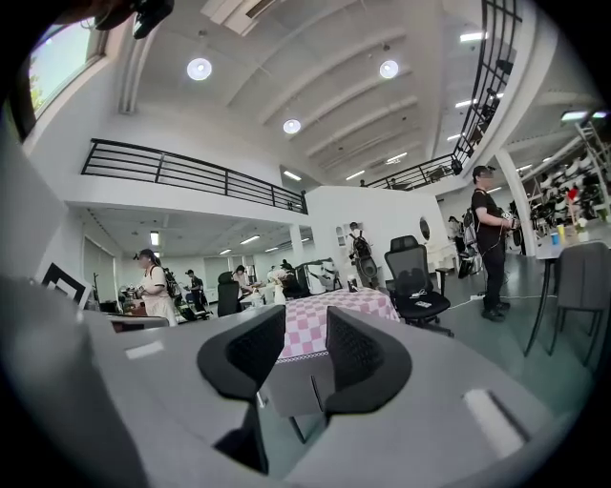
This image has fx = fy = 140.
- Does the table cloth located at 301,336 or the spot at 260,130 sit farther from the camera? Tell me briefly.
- The spot at 260,130, it's more distant.
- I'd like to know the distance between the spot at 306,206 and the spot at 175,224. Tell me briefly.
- 4.12 m
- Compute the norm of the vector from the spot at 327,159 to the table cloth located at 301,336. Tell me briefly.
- The distance is about 7.05 m.
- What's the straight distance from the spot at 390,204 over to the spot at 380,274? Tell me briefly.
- ~1.86 m
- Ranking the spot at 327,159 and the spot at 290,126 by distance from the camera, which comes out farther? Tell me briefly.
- The spot at 327,159 is the farther one.
